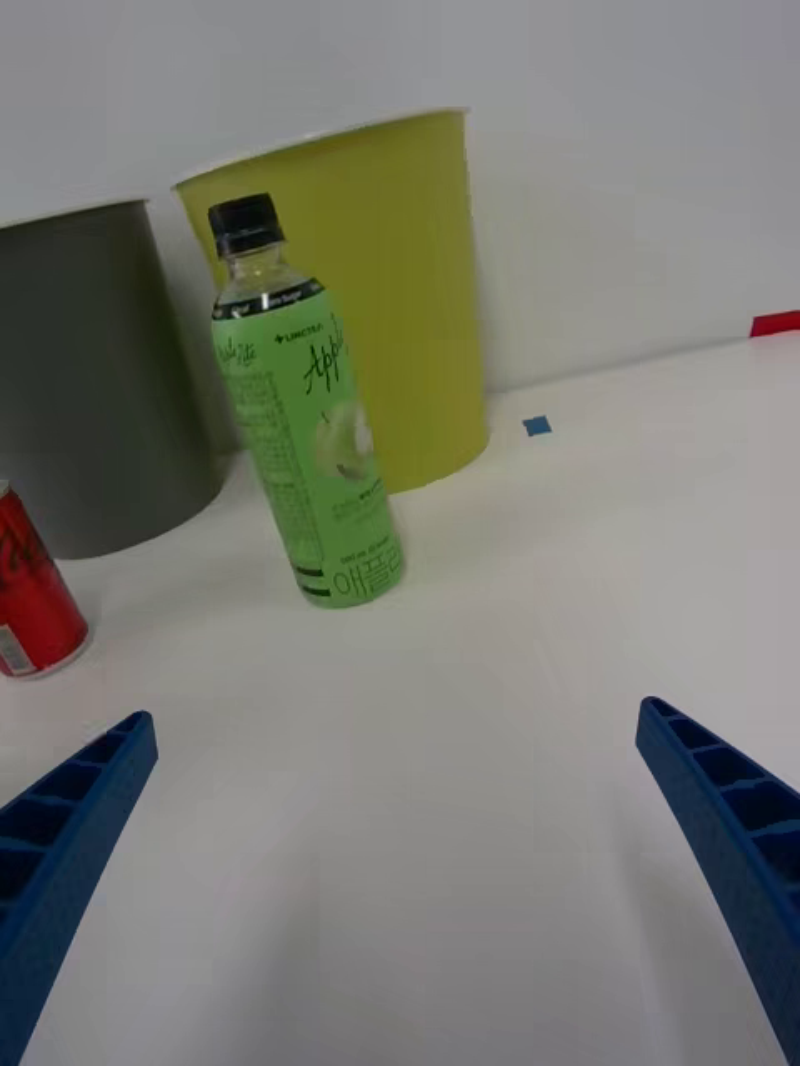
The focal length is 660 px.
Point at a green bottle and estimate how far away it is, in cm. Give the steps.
Position in the image: (284, 357)
Edges: (242, 199), (349, 605)
Apparent span = √((349 − 242)² + (605 − 199)²) = 420 px
Actual span ≈ 20.4 cm
Distance = focal length × actual span ÷ apparent span = 660 × 20.4 ÷ 420 = 32.1 cm
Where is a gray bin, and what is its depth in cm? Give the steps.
Position in the image: (100, 420)
Edges: (38, 220), (129, 545)
Apparent span = √((129 − 38)² + (545 − 220)²) = 337 px
Actual span ≈ 22.7 cm
Distance = focal length × actual span ÷ apparent span = 660 × 22.7 ÷ 337 = 44.5 cm
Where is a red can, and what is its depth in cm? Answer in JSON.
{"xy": [37, 620], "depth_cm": 35.8}
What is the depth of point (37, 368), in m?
0.427
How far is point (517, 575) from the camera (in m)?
0.354
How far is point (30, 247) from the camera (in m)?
0.394
